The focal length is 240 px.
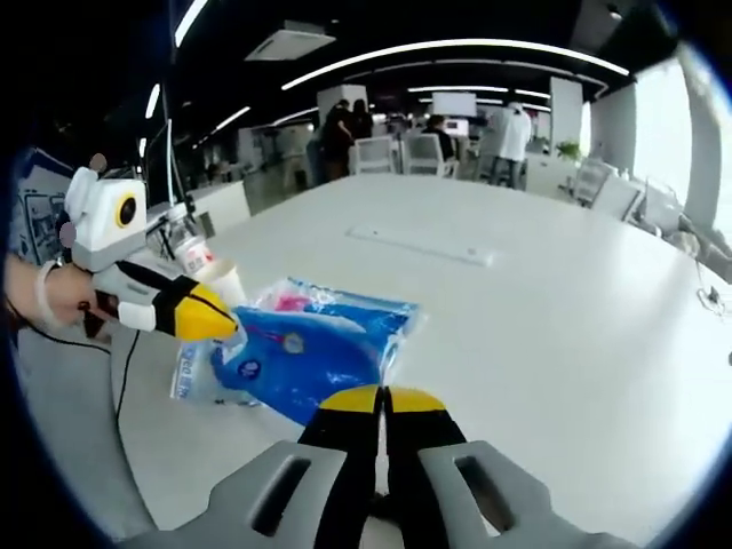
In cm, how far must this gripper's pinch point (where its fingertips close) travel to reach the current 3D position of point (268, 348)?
9.3

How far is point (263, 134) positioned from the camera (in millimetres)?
3950

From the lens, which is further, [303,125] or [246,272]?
[303,125]

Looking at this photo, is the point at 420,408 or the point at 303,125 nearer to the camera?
the point at 420,408

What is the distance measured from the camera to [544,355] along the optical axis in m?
0.21

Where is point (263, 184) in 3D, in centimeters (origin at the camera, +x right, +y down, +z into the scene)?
(-231.0, -189.9, 424.8)

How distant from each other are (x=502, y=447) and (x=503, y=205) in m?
0.64

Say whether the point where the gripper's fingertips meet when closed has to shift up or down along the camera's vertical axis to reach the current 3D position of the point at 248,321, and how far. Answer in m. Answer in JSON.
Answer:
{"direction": "up", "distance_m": 0.024}

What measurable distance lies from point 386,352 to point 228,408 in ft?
0.64

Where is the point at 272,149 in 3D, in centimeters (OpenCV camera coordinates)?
(-217.7, -268.1, 416.0)

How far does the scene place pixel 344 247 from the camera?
0.46m

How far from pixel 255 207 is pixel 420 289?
3998mm

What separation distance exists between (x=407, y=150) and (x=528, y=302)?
2.73 meters

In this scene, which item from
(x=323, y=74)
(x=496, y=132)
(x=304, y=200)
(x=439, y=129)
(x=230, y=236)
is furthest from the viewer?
(x=323, y=74)

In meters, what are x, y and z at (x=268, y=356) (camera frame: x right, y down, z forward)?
(-0.077, 0.055, 0.152)

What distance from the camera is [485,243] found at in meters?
0.43

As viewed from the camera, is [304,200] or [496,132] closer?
[304,200]

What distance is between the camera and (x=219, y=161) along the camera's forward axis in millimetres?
3600

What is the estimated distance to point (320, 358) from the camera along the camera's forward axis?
147mm

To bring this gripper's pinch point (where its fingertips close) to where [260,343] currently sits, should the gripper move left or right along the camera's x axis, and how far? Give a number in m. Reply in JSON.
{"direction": "left", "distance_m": 0.096}

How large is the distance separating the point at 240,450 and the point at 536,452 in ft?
0.87

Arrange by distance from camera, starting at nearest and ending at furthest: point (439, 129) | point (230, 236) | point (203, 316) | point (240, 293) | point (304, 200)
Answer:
point (203, 316), point (240, 293), point (230, 236), point (304, 200), point (439, 129)

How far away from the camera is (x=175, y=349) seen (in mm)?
258

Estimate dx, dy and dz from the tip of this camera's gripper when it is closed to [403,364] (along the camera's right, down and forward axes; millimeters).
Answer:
(14, 32, 108)

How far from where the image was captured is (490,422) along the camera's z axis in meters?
0.17

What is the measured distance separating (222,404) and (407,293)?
0.27 meters

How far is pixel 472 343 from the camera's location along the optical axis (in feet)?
0.81
